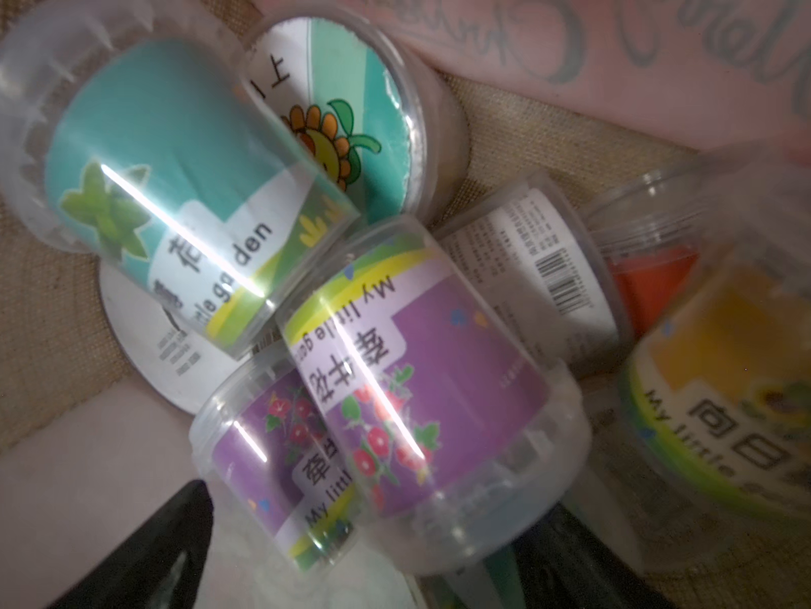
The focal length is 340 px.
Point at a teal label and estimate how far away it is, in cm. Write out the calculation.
Location: (186, 187)
Edges: (118, 265), (258, 108)
Size in pixels = √((258 - 118)² + (265 - 108)²) = 210 px
Physical size ≈ 5.2 cm
Distance from the camera = focal length · physical size / size in pixels = 340 · 5.2 / 210 = 8.4 cm
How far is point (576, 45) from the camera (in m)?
0.11
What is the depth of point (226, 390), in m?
0.12
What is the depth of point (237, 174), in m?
0.08
